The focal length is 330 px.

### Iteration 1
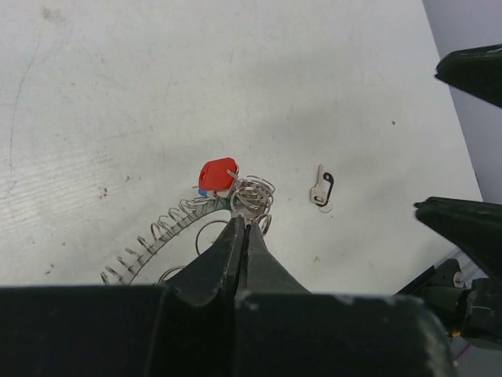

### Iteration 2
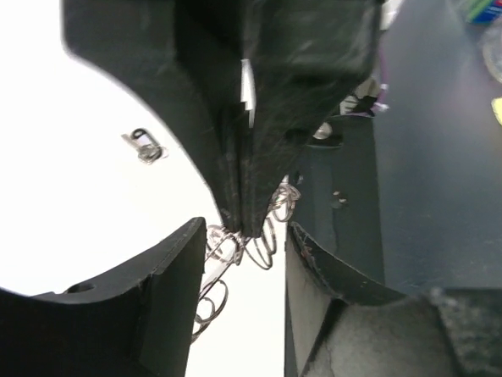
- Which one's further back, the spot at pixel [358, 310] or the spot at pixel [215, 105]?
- the spot at pixel [215, 105]
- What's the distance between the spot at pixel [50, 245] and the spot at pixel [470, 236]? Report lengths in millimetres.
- ~548mm
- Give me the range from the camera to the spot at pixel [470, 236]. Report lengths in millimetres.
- ~467mm
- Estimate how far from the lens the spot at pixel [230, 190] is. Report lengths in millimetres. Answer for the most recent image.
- ~127mm
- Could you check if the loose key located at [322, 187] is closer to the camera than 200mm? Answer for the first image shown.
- nope
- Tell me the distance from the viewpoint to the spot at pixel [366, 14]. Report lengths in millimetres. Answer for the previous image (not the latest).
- ~529mm
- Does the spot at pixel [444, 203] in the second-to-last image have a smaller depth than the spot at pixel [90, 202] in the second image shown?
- yep
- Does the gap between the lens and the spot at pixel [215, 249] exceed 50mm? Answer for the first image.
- yep
